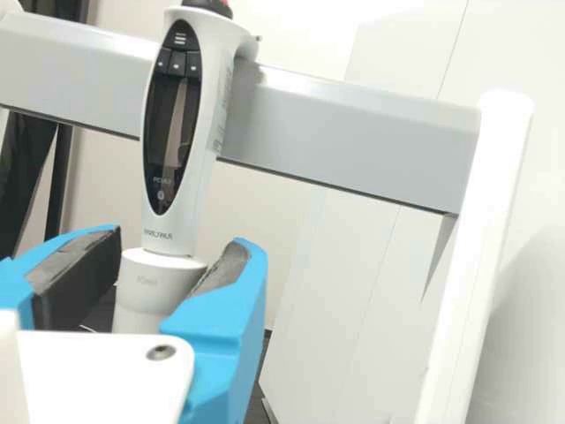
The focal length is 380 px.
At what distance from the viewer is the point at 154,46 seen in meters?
0.193

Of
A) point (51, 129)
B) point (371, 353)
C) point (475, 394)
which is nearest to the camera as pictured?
point (475, 394)

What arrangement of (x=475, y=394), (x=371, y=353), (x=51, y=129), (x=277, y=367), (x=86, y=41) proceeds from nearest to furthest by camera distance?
(x=86, y=41), (x=475, y=394), (x=371, y=353), (x=277, y=367), (x=51, y=129)

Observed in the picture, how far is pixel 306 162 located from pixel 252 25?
0.696 meters

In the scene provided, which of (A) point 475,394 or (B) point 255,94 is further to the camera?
(A) point 475,394

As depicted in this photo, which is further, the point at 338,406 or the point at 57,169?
the point at 57,169

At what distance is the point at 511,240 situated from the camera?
22.9 cm

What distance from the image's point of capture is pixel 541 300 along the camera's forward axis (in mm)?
208

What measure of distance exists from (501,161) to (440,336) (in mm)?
80

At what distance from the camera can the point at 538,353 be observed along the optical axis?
0.206 metres

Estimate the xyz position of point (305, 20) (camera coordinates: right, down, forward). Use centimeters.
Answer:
(3.7, -37.5, 76.1)

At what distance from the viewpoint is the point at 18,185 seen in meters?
0.864

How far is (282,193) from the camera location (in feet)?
2.734

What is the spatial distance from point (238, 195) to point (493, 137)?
27.85 inches

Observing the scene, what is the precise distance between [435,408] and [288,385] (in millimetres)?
285

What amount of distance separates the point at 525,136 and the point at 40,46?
0.237 meters

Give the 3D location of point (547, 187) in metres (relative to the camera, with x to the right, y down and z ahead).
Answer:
(0.144, -0.013, 0.214)

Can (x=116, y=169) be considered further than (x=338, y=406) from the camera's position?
Yes

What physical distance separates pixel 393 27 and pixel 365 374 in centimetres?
30.4

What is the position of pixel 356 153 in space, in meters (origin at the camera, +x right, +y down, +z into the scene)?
(0.033, -0.027, 0.180)

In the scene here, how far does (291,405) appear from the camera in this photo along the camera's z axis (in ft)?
1.322

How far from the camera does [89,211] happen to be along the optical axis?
0.840 meters

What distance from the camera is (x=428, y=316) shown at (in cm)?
17.8
